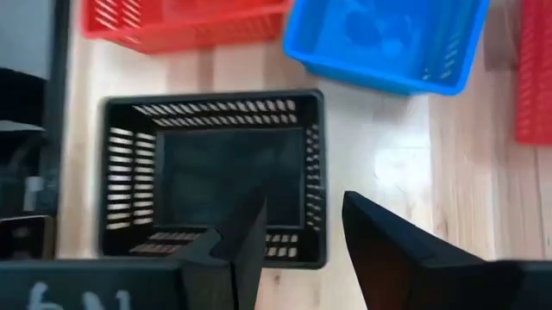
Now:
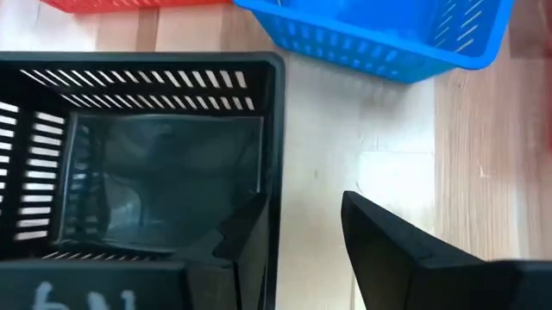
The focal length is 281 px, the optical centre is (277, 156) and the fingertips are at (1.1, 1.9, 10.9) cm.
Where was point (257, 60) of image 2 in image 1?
[304, 94]
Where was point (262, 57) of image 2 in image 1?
[308, 92]
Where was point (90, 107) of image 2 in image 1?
[173, 126]
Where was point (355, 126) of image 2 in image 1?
[371, 128]
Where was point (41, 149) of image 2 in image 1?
[143, 159]
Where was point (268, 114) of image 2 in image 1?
[308, 127]
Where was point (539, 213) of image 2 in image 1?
[507, 187]
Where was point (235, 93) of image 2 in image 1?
[283, 113]
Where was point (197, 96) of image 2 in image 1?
[256, 118]
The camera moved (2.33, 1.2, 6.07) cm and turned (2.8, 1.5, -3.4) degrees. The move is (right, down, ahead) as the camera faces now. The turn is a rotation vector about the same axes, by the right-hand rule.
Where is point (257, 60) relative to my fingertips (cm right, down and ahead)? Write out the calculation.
In image 1: (304, 94)
Lens distortion: small
With the camera's turn undone = (304, 94) rotated by (-2.8, -1.5, 3.4) degrees = (300, 110)
Shift in y = 110 − 60 = 50 px
Pixels from centre = 110 − 156 = -46 px
Depth = (focal length × move down − pixels from centre × move ahead) / shift = (281 × 1.2 − (-46) × 6.07) / 50 = (337.2 − (-279.22)) / 50 = 616.42 / 50 = 12.3 cm
Right of the camera = (x − centre x) × depth / focal length = (257 − 277) × 12.3 / 281 = -0.9 cm
Down from the camera = (y − centre y) × depth / focal length = (60 − 156) × 12.3 / 281 = -4.2 cm
From the fingertips = (right, down, depth) − fingertips = (-0.9, -4.2, 12.3) − (1.1, 1.9, 10.9) = (-2.0, -6.1, 1.4) cm
Between the fingers? no
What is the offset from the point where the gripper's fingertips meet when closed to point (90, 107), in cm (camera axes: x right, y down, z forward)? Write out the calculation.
In image 1: (173, 126)
Lens distortion: small
With the camera's turn undone = (173, 126) rotated by (-2.8, -1.5, 3.4) degrees = (167, 133)
Shift in x = 167 − 90 = 77 px
Pixels from centre = 167 − 277 = -110 px
Depth = (focal length × move right − pixels from centre × move ahead) / shift = (281 × 2.33 − (-110) × 6.07) / 77 = (654.73 − (-667.7)) / 77 = 1322.43 / 77 = 17.2 cm
Right of the camera = (x − centre x) × depth / focal length = (90 − 277) × 17.2 / 281 = -11.4 cm
Down from the camera = (y − centre y) × depth / focal length = (107 − 156) × 17.2 / 281 = -3.0 cm
From the fingertips = (right, down, depth) − fingertips = (-11.4, -3.0, 17.2) − (1.1, 1.9, 10.9) = (-12.5, -4.9, 6.3) cm
Between the fingers? no
